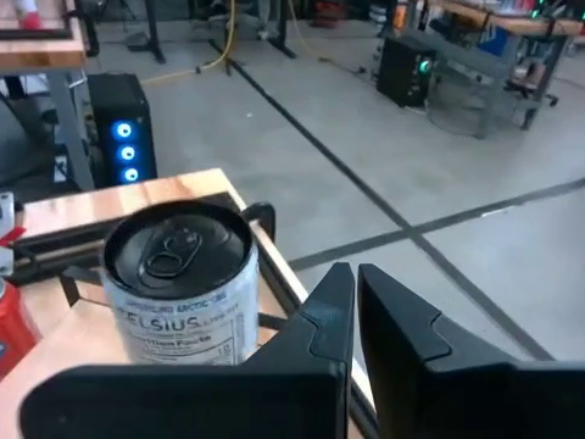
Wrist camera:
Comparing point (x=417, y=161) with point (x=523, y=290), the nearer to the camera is point (x=523, y=290).
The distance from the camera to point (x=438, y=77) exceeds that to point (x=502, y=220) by 1.3 m.
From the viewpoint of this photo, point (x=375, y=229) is 2.0 m away.
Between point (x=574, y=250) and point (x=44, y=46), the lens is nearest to point (x=44, y=46).
